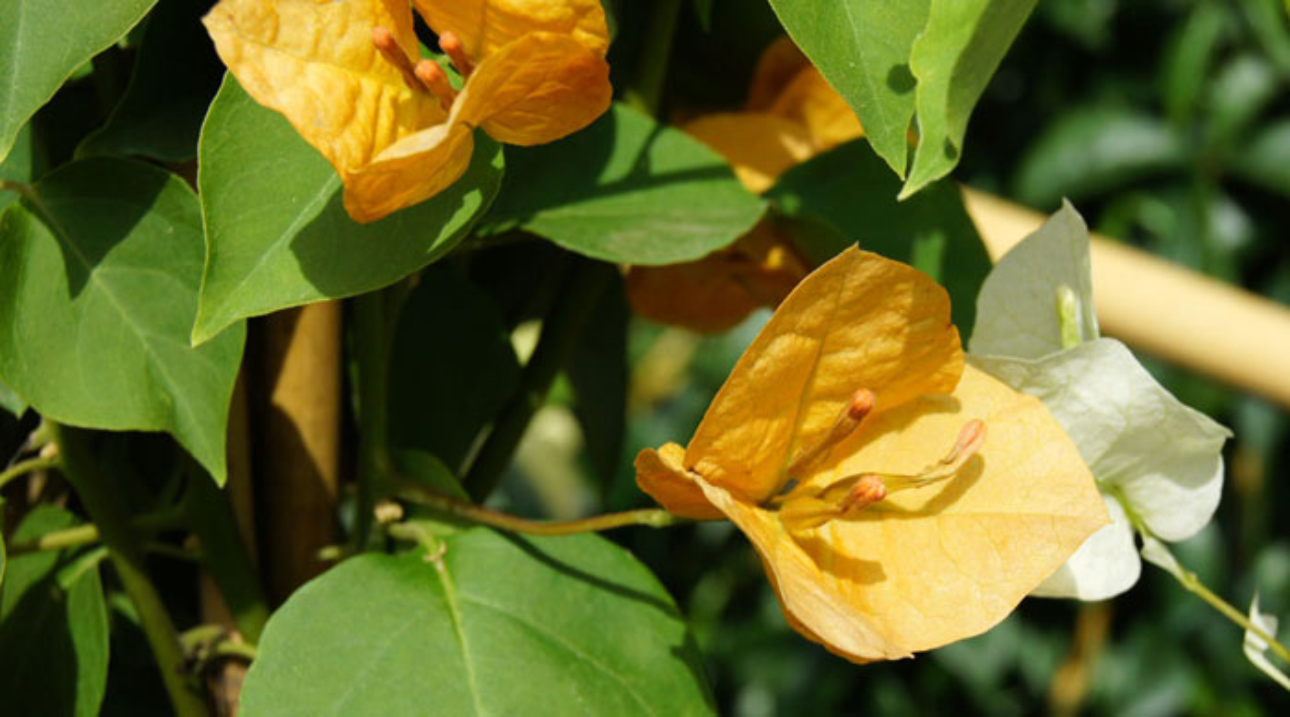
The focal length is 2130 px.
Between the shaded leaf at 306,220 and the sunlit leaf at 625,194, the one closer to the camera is the shaded leaf.
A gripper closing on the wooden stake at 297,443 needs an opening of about 0.01 metres.
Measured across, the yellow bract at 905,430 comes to 0.03 metres.
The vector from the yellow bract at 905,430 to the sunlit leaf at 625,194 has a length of 0.06 metres.
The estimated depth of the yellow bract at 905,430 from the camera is 0.25 metres.
